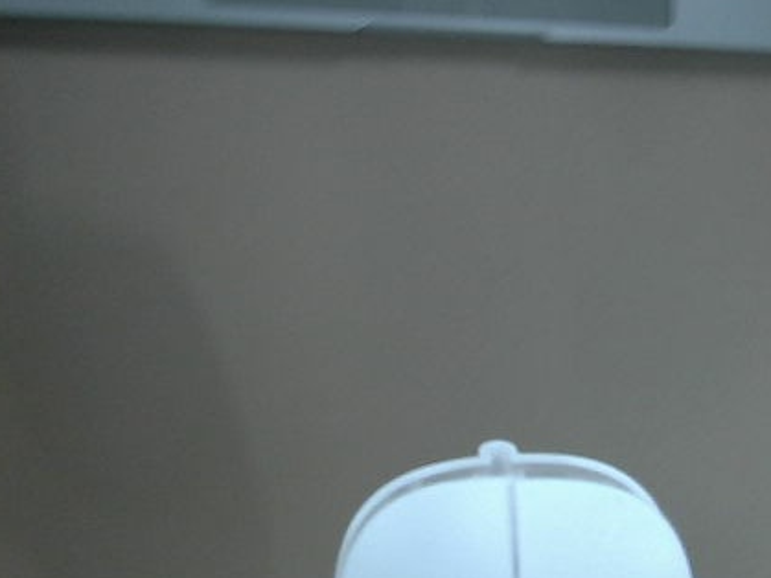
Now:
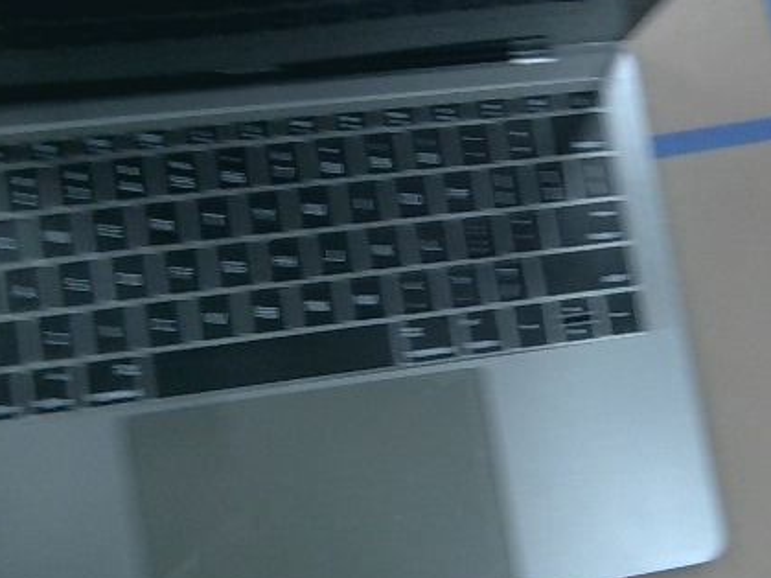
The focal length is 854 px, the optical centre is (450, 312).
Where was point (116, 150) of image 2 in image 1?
out of view
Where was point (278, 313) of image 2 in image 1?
out of view
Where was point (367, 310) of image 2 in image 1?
out of view
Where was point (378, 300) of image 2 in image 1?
out of view
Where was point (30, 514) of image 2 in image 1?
out of view
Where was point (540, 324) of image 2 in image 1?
out of view
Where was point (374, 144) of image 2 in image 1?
out of view
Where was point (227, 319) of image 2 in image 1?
out of view
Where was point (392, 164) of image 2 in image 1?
out of view
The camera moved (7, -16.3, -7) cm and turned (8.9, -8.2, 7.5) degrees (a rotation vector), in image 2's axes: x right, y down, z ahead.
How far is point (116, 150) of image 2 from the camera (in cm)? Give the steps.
Match in image 1: out of view, so can't triangulate
Estimated depth ≈ 32.5 cm
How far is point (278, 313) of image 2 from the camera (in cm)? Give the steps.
Match in image 1: out of view, so can't triangulate
Estimated depth ≈ 32.7 cm
